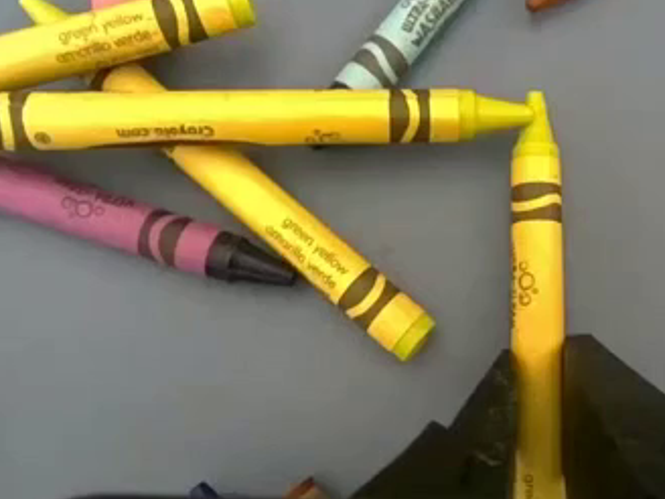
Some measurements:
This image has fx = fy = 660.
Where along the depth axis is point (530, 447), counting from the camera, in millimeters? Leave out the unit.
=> 89
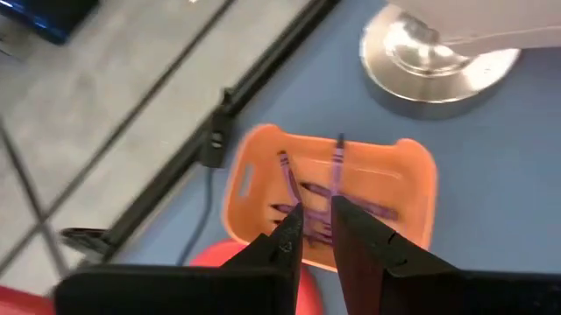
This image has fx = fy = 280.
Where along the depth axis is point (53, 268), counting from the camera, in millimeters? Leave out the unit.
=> 1443
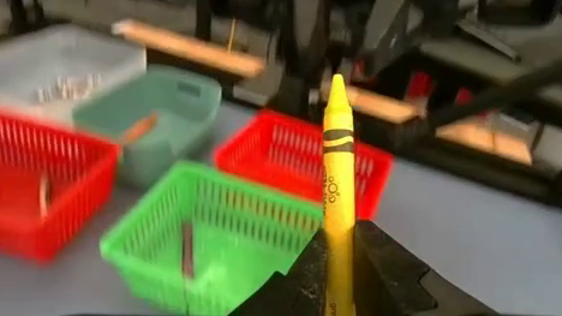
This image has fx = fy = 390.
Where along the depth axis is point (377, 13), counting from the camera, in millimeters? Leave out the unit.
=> 150
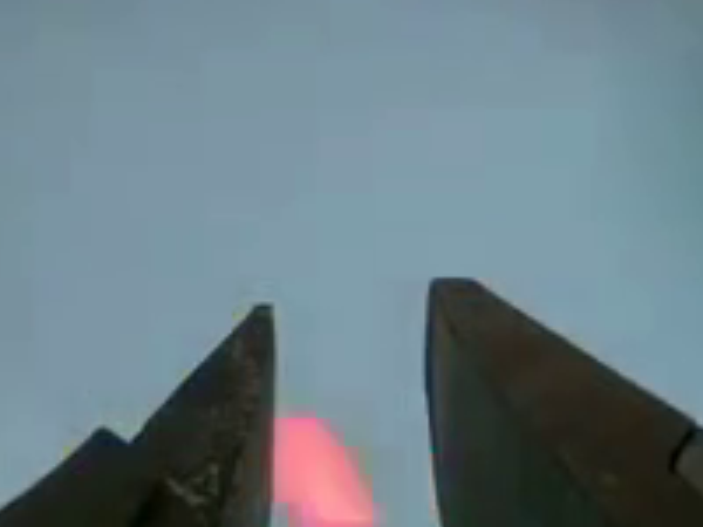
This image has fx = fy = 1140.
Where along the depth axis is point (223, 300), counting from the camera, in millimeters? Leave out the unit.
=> 239
